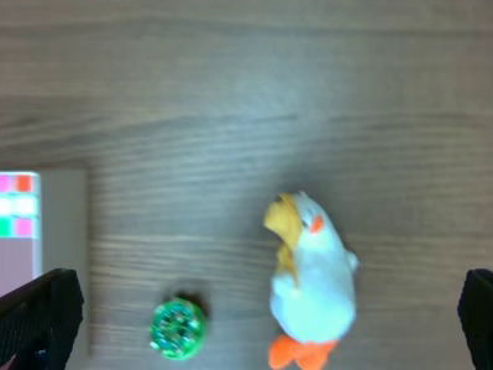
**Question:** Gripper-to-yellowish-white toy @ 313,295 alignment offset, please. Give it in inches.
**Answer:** 1.5 inches to the right; 6.9 inches down

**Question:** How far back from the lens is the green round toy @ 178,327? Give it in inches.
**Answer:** 14.3 inches

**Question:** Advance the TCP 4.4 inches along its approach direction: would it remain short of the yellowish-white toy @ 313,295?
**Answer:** yes

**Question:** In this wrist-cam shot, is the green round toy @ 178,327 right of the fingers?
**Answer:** no

